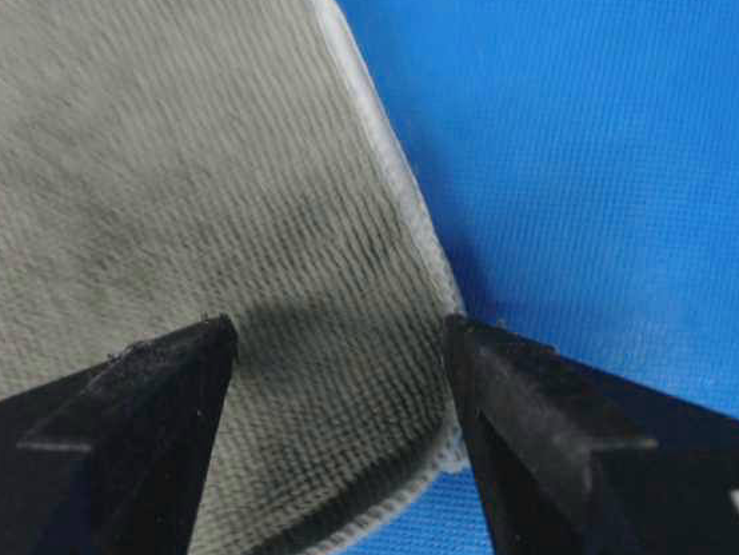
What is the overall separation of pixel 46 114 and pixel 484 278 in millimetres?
89

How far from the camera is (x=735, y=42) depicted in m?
0.155

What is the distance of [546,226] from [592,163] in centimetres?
1.4

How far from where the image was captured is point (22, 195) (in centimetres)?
16.3

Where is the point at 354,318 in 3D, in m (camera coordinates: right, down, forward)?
(-0.003, 0.008, 0.168)

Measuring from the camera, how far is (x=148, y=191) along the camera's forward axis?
0.526ft

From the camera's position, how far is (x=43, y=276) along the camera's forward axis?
0.527ft

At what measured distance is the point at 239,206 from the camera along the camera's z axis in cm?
15.8

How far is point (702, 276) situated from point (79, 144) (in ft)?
0.381

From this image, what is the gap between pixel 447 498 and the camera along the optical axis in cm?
15.8

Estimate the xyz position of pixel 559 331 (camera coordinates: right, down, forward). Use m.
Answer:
(0.035, 0.010, 0.160)

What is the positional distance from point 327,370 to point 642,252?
0.203 feet

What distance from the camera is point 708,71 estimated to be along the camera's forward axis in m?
0.156

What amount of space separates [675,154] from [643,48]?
0.020m

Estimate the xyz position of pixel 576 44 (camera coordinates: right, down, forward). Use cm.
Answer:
(3.8, -4.3, 16.1)

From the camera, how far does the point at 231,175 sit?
159mm

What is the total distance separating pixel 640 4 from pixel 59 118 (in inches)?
4.32

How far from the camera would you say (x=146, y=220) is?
16.0cm
